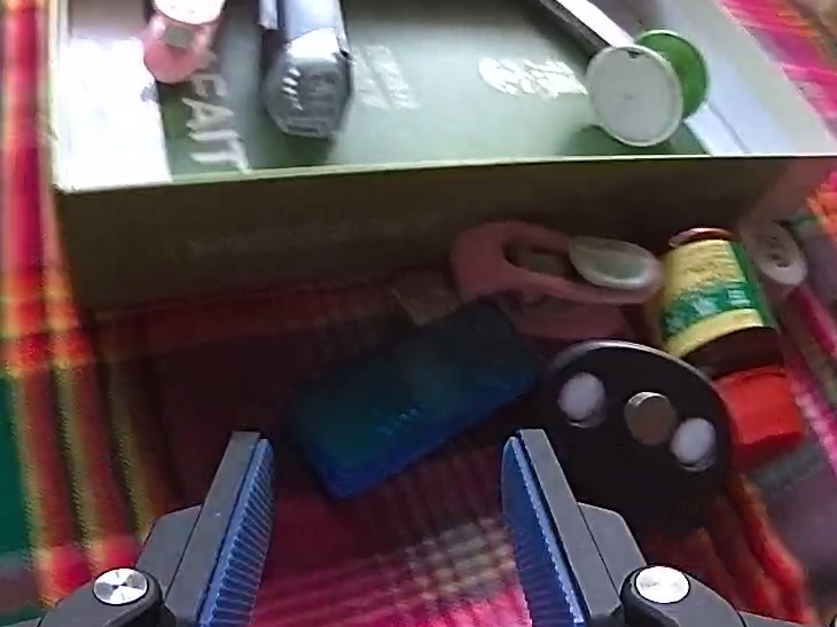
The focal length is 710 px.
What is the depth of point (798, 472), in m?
0.163
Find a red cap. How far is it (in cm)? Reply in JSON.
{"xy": [764, 417], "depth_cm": 13.9}
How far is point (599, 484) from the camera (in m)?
0.137
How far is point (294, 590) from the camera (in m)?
0.120
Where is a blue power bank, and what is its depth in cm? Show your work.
Position in the image: (382, 412)
Endpoints: (388, 349), (443, 442)
Span in pixels = √((443 - 388)² + (442 - 349)²) = 108 px
Physical span ≈ 2.1 cm
Depth = focal length × physical span / span in pixels = 710 × 2.1 / 108 = 13.8 cm
